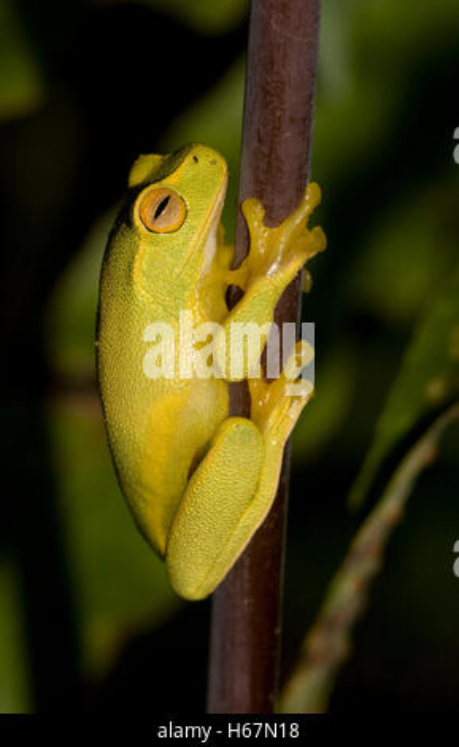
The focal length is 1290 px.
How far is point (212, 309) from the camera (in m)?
0.112
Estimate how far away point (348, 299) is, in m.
0.129
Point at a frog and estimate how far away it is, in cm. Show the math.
Position in the image: (191, 414)
Endpoints: (194, 143), (197, 598)
Size in pixels = √((197 - 194)² + (598 - 143)²) = 455 px
Physical size ≈ 3.8 cm
Distance = focal length · physical size / size in pixels = 1290 · 3.8 / 455 = 10.8 cm
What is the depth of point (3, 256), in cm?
15.9
